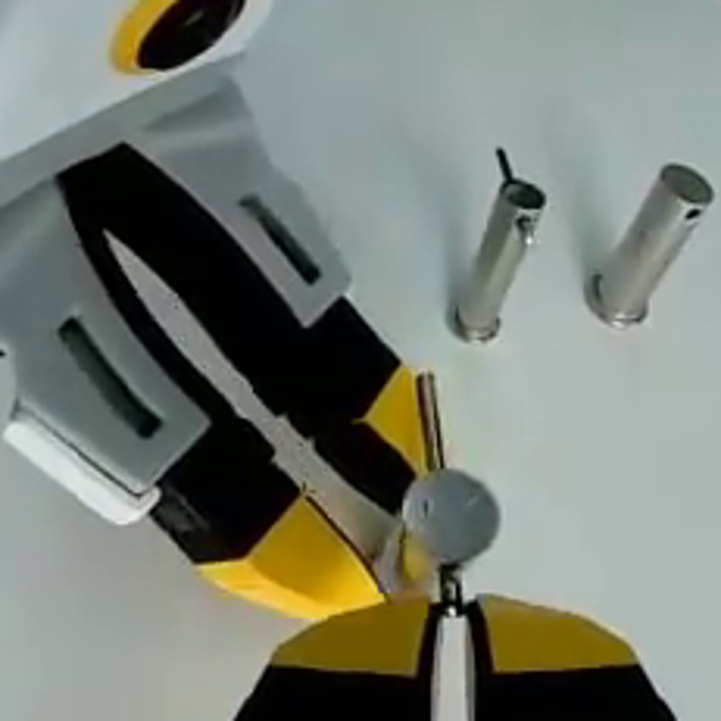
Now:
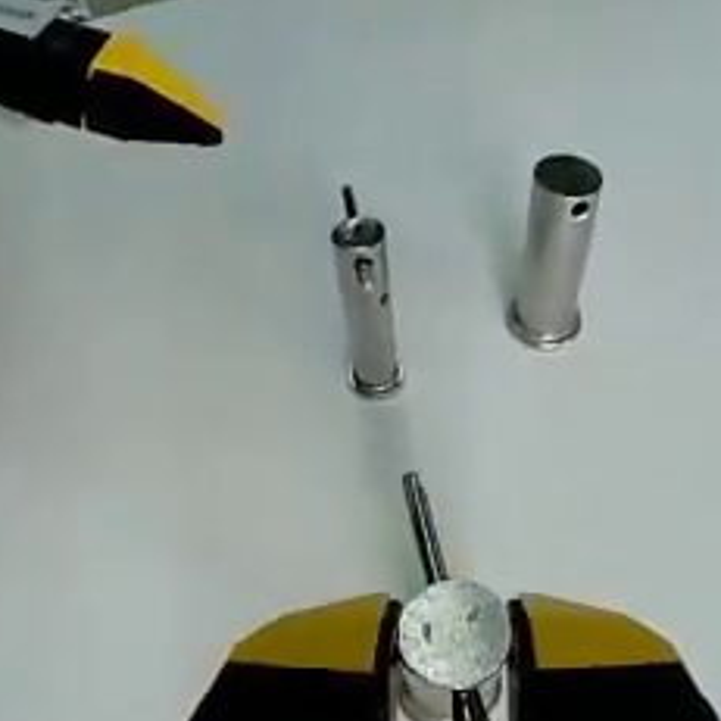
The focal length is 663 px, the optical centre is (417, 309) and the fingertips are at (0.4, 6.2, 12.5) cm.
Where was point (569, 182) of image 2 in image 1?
[686, 190]
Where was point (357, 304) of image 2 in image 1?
[498, 256]
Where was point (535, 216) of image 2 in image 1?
[647, 211]
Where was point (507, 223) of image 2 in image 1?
[592, 206]
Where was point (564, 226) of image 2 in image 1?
[673, 225]
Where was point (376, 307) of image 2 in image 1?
[516, 262]
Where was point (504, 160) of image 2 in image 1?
[581, 149]
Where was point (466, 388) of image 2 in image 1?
[541, 346]
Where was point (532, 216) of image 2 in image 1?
[643, 210]
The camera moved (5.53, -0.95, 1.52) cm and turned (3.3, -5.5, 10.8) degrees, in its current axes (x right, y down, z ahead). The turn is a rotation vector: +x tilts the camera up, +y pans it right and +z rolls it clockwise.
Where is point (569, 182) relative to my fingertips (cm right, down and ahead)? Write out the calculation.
Match in image 1: (686, 190)
Lens distortion: too large to triangulate
Estimated depth ≈ 17.7 cm
Right of the camera ≈ 4.2 cm
Down from the camera ≈ -3.5 cm
Offset = (right, down, depth) - fingertips = (4.2, -3.5, 17.7) - (0.4, 6.2, 12.5) = (3.8, -9.7, 5.2) cm
If I closed now, would that point be between the fingertips? no
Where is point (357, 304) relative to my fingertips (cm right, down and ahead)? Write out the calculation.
Match in image 1: (498, 256)
Lens distortion: small
Without the rotation = (498, 256) rotated by (-3.3, 5.5, -10.8) degrees = (555, 273)
Shift in x = 555 - 357 = 198 px
Pixels from centre = 555 - 417 = 138 px
Depth = (focal length * move right - pixels from centre * move ahead) / shift = (663 * 5.53 - 138 * 1.52) / 198 = (3666.39 - 209.76) / 198 = 3456.63 / 198 = 17.5 cm
Right of the camera = (x - centre x) * depth / focal length = (357 - 417) * 17.5 / 663 = -1.6 cm
Down from the camera = (y - centre y) * depth / focal length = (304 - 309) * 17.5 / 663 = -0.1 cm
Offset = (right, down, depth) - fingertips = (-1.6, -0.1, 17.5) - (0.4, 6.2, 12.5) = (-2.0, -6.3, 5.0) cm
If I closed now, would that point be between the fingertips? no
